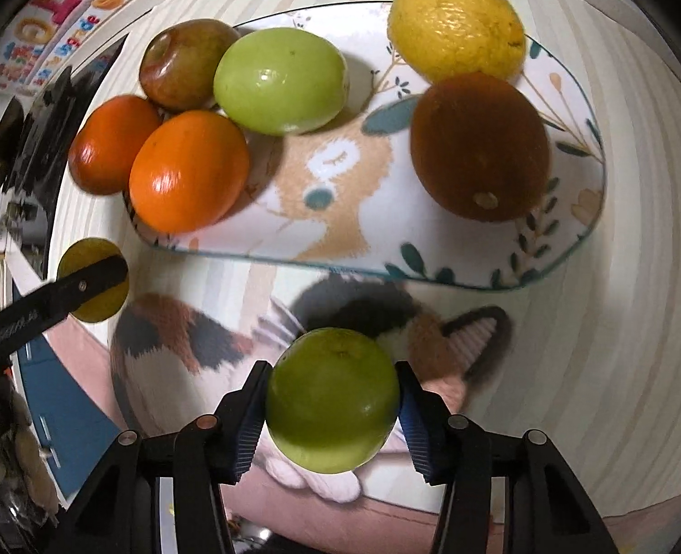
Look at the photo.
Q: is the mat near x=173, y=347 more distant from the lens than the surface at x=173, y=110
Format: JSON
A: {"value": true}
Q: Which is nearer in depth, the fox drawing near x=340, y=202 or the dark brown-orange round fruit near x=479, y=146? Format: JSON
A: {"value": "dark brown-orange round fruit"}
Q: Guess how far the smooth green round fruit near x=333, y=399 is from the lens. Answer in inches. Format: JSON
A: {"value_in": 3.1}
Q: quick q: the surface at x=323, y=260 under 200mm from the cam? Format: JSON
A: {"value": true}
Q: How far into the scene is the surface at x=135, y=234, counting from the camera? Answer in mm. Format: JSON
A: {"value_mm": 172}
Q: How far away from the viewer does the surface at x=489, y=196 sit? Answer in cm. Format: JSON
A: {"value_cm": 7.4}
